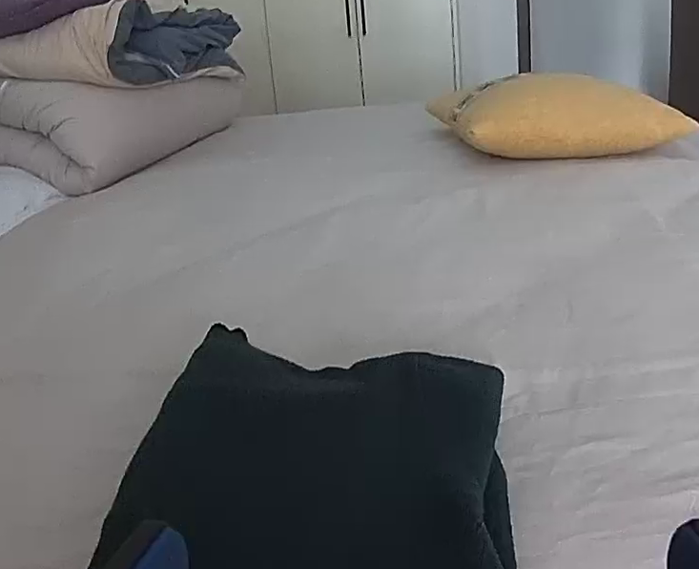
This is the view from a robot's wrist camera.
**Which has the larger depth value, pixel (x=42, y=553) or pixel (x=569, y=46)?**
pixel (x=569, y=46)

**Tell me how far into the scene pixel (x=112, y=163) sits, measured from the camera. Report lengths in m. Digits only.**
1.38

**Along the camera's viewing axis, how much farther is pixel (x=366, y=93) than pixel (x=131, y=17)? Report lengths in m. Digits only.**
1.67

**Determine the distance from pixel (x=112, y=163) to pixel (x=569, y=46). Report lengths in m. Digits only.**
3.30

